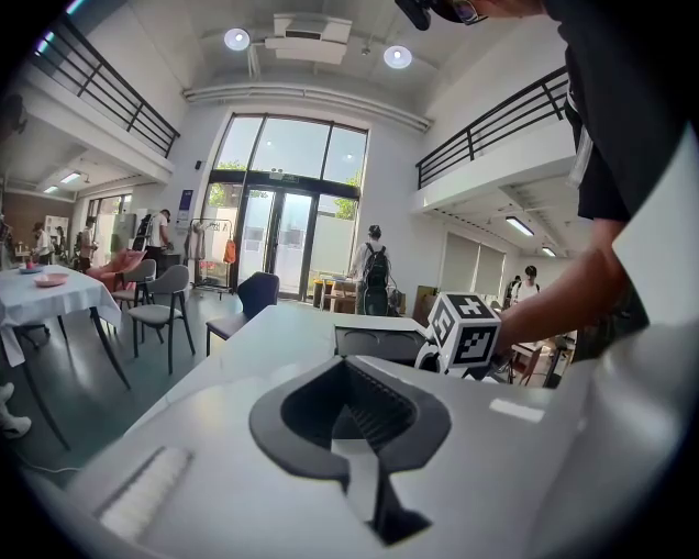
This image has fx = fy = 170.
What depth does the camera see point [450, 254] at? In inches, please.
160in

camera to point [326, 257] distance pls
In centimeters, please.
361cm

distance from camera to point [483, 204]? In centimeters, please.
266cm

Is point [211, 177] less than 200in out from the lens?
Yes

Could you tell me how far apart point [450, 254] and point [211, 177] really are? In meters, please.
6.18m

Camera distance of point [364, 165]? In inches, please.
134in

